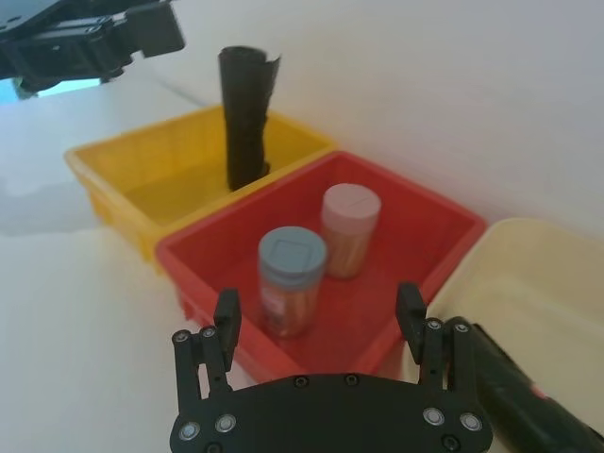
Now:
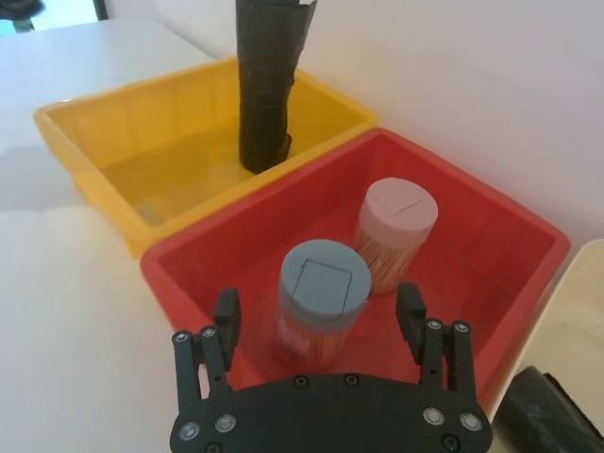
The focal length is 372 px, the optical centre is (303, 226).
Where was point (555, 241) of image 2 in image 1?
[474, 223]
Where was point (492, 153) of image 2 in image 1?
[427, 163]
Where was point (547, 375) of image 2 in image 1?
[476, 325]
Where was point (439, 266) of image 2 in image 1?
[394, 256]
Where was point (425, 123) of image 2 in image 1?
[375, 145]
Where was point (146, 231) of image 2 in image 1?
[157, 229]
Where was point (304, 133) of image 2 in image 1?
[280, 161]
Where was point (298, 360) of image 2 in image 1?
[278, 322]
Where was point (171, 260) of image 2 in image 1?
[178, 248]
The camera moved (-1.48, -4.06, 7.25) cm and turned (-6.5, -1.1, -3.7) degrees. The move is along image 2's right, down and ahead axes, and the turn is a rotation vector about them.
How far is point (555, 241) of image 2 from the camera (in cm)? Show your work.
Match in image 1: (474, 223)
Lens distortion: small
With the camera's turn undone = (474, 223) rotated by (6.5, 1.1, 3.7) degrees = (485, 192)
Shift in x = 485 − 555 = -70 px
Pixels from centre = 485 − 303 = 182 px
Depth = (focal length × move right − pixels from centre × move ahead) ÷ shift = (372 × (-1.48) − 182 × 7.25) ÷ (-70) = (-550.56 − 1319.5) ÷ (-70) = -1870.06 ÷ (-70) = 26.7 cm
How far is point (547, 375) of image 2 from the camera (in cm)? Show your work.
Match in image 1: (476, 325)
Lens distortion: small
With the camera's turn undone = (476, 325) rotated by (6.5, 1.1, 3.7) degrees = (475, 293)
Shift in y = 293 − 375 = -82 px
Pixels from centre = 293 − 226 = 67 px
Depth = (focal length × move down − pixels from centre × move ahead) ÷ shift = (372 × (-4.06) − 67 × 7.25) ÷ (-82) = (-1510.32 − 485.75) ÷ (-82) = -1996.07 ÷ (-82) = 24.3 cm
